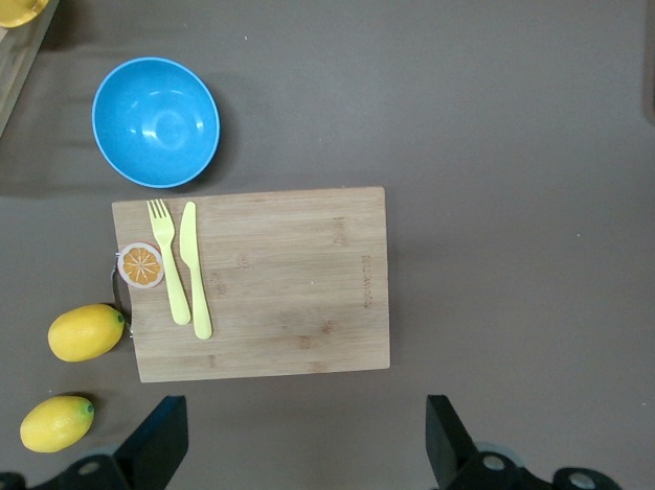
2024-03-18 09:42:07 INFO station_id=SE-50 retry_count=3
Estimate the distance from the camera to the point at (x=352, y=385).
21.5 inches.
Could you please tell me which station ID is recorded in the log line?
The station ID recorded in the log line is SE-50.
depth from camera for the bamboo cutting board seen at (x=257, y=283)
About 20.0 inches from the camera.
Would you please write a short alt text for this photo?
A tabletop seen from above with a wooden board, yellow cutlery, two lemons, a citrus slice and a blue bowl.
Please determine whether the point at (x=352, y=39) is closer to the camera than the point at (x=555, y=411).
yes
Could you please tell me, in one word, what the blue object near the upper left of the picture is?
Bowl
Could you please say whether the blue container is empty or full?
The blue container is empty.
